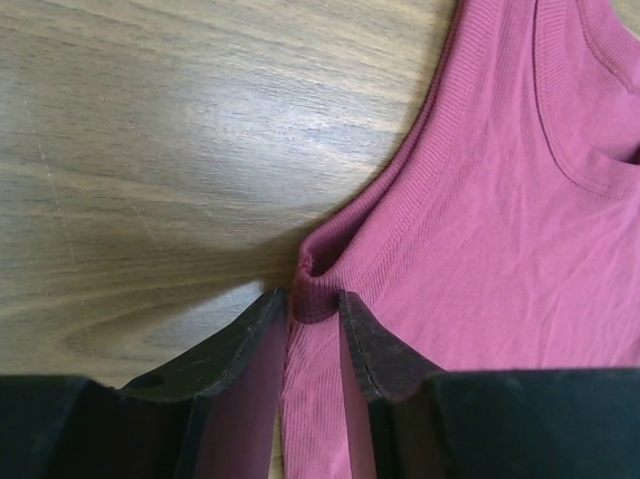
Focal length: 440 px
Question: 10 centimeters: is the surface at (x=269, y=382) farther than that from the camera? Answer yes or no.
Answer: yes

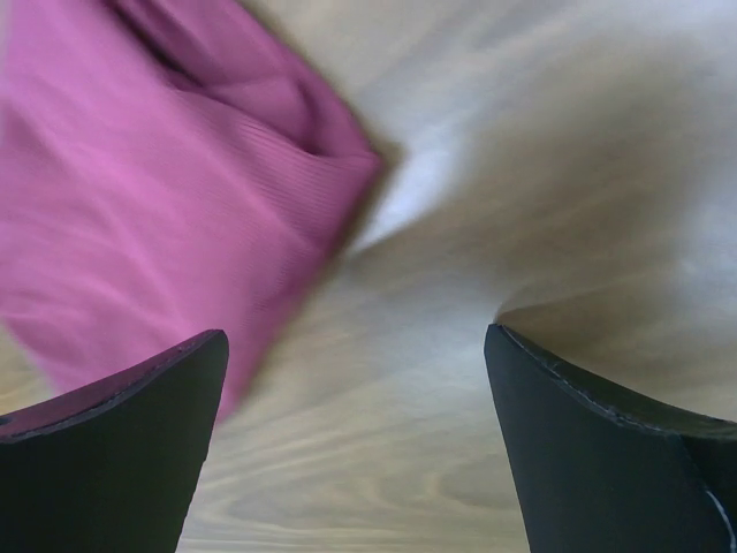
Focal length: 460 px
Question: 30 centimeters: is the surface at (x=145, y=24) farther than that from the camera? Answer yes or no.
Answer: no

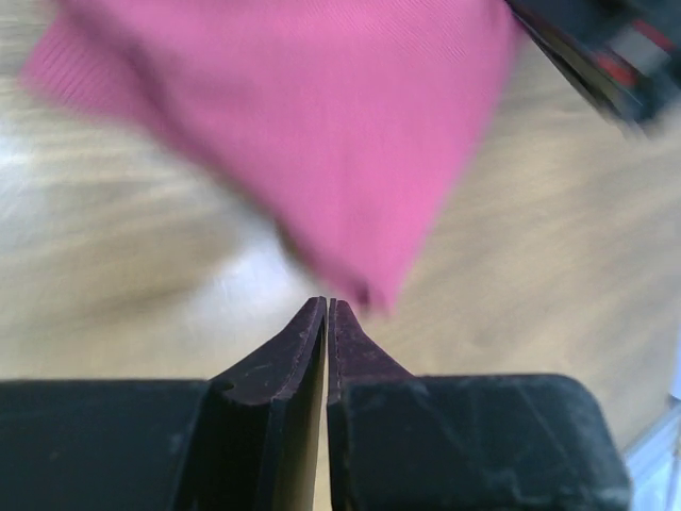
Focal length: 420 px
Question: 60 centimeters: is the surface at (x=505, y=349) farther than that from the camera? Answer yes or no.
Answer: no

